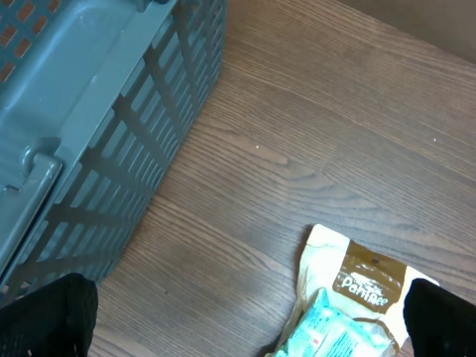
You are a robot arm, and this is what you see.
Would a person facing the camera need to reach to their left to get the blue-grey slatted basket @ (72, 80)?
no
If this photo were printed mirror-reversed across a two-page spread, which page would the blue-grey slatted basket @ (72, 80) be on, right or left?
right
